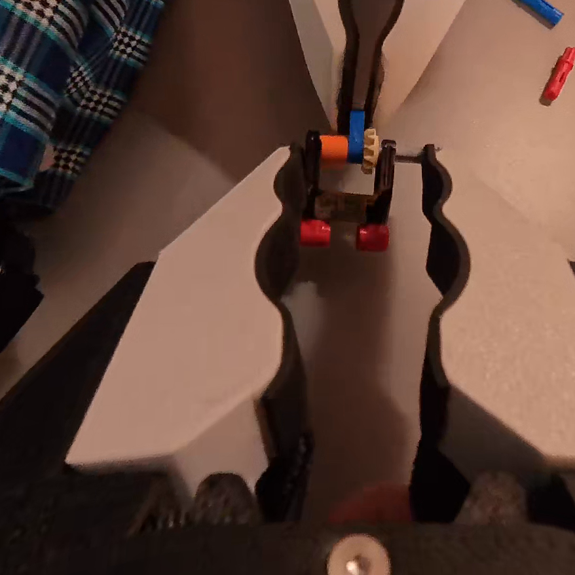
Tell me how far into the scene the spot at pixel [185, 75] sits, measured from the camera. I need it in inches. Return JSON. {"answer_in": 7}
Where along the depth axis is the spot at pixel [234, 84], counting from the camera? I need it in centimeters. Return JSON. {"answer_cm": 18}
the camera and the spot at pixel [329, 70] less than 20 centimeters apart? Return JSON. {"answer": true}
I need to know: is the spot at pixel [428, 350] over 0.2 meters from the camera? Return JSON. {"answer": false}
